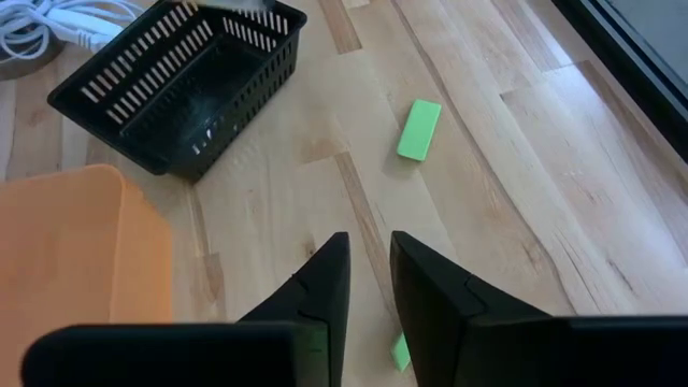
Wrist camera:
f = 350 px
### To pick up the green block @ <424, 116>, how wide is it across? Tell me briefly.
I'd put it at 0.8 inches.

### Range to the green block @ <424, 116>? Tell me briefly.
Close to 10.6 inches.

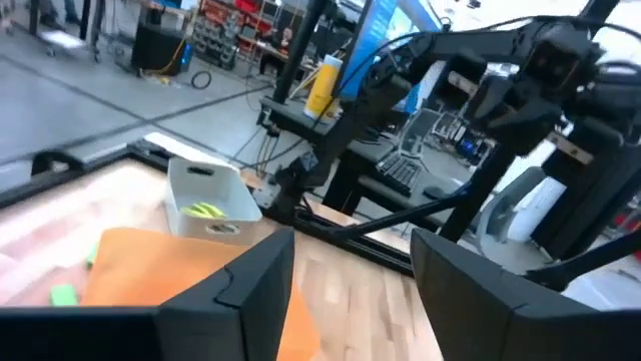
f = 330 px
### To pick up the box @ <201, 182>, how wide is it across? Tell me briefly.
I'd put it at 6.4 inches.

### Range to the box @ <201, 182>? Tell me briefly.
Close to 26.2 inches.

